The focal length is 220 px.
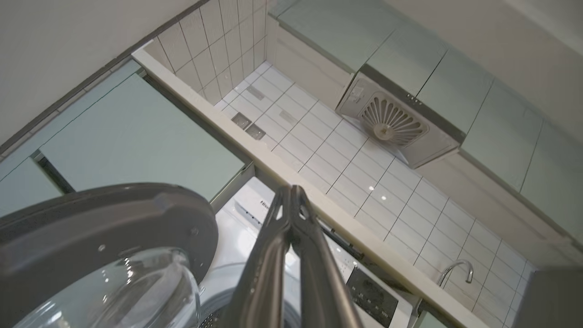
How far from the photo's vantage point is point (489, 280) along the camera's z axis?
2.177 ft

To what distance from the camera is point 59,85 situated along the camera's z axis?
46.6 centimetres

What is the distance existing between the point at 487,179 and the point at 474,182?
3.5 cm

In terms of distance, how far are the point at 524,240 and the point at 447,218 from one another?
22.9 cm

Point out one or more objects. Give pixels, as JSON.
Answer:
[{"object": "range hood", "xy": [391, 123]}, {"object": "door", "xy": [113, 218]}]

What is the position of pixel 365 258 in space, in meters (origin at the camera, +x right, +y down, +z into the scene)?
(0.155, 0.205, 0.455)

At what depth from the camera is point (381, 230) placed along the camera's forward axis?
696 millimetres

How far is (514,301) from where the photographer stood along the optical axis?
2.113ft

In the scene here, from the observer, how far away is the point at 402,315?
17.68 inches

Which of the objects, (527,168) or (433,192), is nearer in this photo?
(527,168)

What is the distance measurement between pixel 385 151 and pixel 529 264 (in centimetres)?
60.0

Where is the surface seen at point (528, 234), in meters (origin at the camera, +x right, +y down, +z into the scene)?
(0.720, 0.227, 0.632)

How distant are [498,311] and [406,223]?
37.0cm

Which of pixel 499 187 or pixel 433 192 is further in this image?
pixel 433 192

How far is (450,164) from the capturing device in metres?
0.66

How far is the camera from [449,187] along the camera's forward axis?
72.5 cm

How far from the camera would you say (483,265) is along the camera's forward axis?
0.68 m
